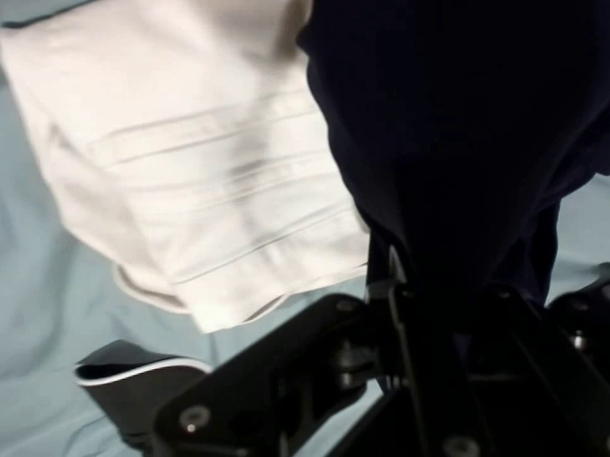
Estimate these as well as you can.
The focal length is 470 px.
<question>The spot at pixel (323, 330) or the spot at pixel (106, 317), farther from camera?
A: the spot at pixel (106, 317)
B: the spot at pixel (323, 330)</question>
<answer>A</answer>
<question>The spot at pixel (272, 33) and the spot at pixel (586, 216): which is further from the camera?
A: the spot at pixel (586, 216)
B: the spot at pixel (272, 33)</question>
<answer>A</answer>
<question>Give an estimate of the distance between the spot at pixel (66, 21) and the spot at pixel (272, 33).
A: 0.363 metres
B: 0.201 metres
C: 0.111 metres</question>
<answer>C</answer>
